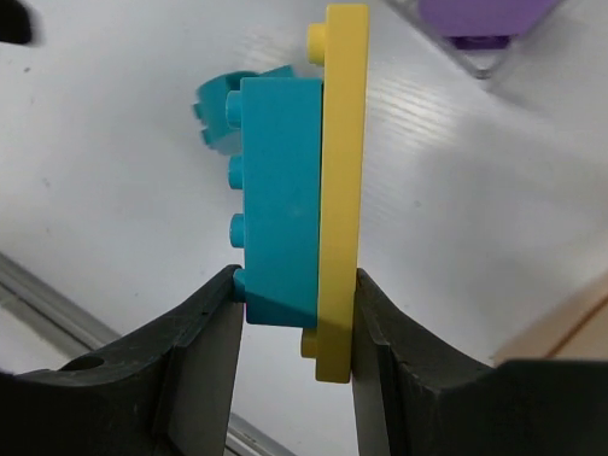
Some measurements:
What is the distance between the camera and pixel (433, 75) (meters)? roughly 0.26 meters
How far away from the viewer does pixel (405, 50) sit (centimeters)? roughly 27 centimeters
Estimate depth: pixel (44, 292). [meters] roughly 0.41 meters
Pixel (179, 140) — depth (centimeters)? roughly 34 centimeters
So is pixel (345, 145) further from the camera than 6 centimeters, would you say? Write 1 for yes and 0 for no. 1
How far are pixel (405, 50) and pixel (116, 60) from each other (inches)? roughly 9 inches
